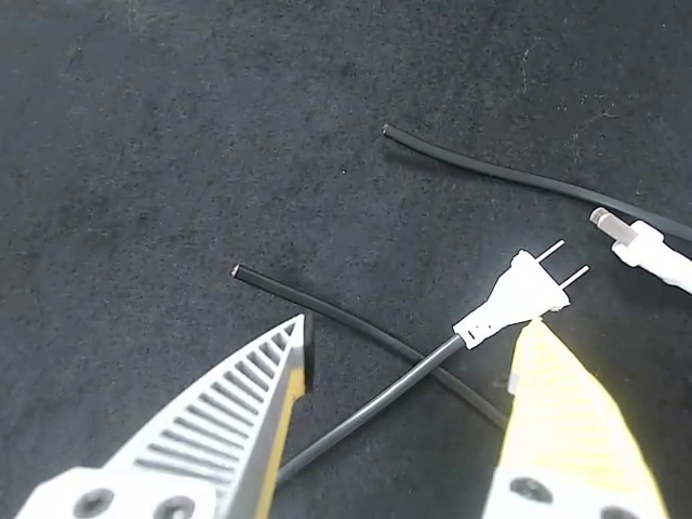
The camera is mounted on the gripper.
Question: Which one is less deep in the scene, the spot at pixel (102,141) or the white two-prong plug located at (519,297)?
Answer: Pretty sure it's the white two-prong plug located at (519,297).

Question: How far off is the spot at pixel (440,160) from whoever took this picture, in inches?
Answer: Around 7.9in.

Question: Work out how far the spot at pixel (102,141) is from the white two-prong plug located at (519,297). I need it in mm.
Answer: Somewhere around 181mm.

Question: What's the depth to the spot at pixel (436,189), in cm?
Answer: Maybe 19.7cm.

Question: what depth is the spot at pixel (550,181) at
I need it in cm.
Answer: It's about 19.3cm away.

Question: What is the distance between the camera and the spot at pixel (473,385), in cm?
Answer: 17.5cm from the camera.

